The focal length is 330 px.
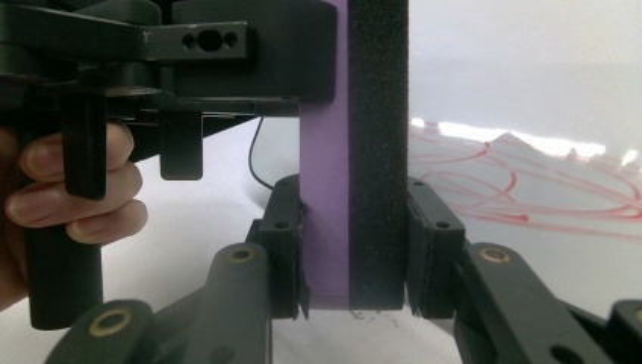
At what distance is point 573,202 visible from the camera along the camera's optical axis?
0.463 feet

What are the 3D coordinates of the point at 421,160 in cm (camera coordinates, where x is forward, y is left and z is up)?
(19.3, -6.0, 1.3)

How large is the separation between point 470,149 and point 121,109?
169mm

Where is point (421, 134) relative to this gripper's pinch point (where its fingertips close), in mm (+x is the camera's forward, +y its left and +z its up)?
(85, -52, 37)

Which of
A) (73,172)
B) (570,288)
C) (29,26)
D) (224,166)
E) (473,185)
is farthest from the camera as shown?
(224,166)

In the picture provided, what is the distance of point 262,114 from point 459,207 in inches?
4.38

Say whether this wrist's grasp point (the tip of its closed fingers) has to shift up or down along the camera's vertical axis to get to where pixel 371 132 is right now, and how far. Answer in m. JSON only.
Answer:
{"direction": "up", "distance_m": 0.019}

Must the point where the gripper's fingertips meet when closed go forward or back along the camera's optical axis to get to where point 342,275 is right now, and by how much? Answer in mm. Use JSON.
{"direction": "back", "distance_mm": 32}

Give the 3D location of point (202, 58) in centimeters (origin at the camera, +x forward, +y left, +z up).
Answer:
(7.5, 2.7, 2.9)

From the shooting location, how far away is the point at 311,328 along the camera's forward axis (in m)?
0.189

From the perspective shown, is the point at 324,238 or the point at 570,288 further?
the point at 570,288

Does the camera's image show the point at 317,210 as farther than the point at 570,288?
No

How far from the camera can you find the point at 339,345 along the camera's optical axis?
0.178 metres

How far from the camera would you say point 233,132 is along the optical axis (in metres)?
0.491

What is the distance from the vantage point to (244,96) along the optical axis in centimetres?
7.8

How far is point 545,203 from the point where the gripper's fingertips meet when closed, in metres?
0.100

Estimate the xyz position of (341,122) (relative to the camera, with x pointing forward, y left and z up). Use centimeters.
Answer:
(7.3, -0.5, 1.3)

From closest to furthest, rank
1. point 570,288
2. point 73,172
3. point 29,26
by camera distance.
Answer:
point 29,26, point 73,172, point 570,288

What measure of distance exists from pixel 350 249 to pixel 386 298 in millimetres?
18

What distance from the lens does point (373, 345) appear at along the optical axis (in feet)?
0.575

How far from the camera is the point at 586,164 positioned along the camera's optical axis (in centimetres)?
14.1

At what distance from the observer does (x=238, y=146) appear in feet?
1.451

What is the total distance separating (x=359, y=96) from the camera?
0.073 meters

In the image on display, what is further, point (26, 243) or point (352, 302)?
point (26, 243)

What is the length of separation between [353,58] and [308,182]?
0.097 ft
